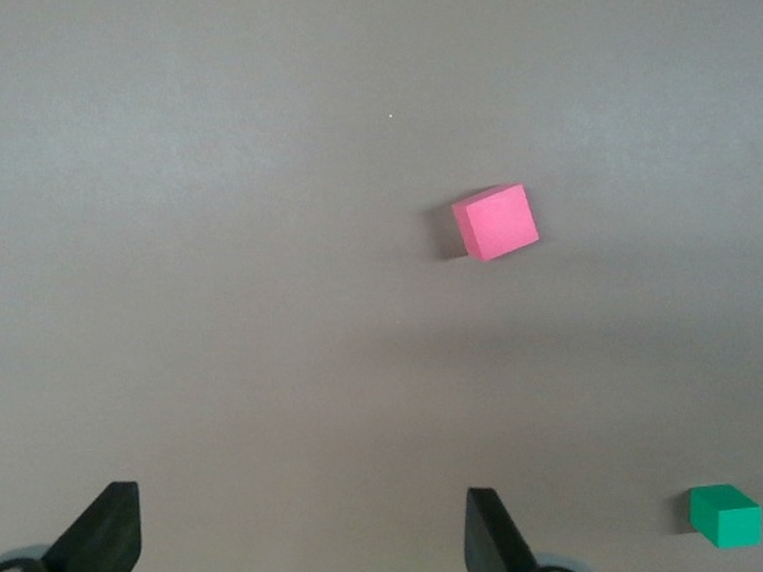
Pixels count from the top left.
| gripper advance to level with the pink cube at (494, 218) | 39.3 centimeters |
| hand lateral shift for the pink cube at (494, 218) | Right: 16.4 centimeters |
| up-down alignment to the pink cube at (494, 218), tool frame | Up: 11.8 centimeters |
